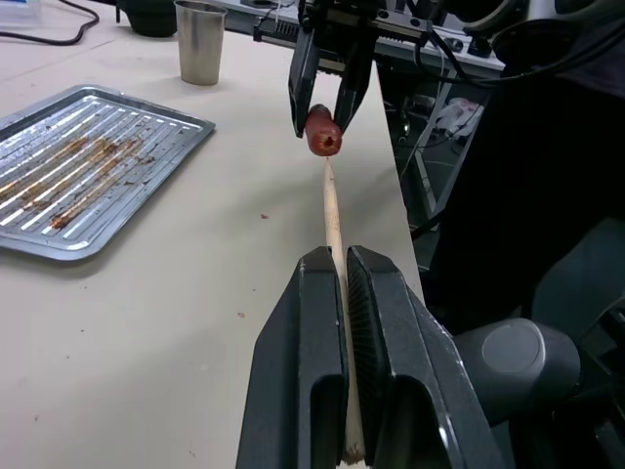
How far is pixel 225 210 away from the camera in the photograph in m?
0.288

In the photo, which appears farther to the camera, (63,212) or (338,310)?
(63,212)

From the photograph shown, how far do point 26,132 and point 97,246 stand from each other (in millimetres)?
160

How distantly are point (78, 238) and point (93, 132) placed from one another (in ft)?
0.483

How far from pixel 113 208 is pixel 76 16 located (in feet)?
1.897

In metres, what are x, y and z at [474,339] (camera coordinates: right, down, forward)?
(0.173, 0.108, 0.405)

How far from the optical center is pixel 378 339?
6.5cm

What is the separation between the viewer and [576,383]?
0.346 meters

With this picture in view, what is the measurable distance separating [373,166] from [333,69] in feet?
0.482

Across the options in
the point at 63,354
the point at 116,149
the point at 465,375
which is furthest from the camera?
the point at 116,149

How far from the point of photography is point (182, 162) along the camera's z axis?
0.330 meters

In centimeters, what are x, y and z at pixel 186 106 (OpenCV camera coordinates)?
(-13.9, -14.7, 42.8)

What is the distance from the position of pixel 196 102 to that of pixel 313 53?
0.252 metres

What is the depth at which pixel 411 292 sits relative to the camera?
74 millimetres

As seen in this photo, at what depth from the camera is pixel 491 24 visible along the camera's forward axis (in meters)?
0.304

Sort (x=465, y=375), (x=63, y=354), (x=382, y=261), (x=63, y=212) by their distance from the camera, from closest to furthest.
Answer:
(x=465, y=375)
(x=382, y=261)
(x=63, y=354)
(x=63, y=212)

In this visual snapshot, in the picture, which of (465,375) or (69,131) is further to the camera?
(69,131)

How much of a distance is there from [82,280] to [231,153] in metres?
0.188

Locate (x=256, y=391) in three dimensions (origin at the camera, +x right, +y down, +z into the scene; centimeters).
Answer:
(-0.9, 2.4, 6.0)

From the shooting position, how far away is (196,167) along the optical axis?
329 mm

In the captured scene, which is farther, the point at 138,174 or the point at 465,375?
the point at 138,174

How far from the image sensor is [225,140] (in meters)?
0.382

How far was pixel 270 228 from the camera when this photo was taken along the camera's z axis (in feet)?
0.926
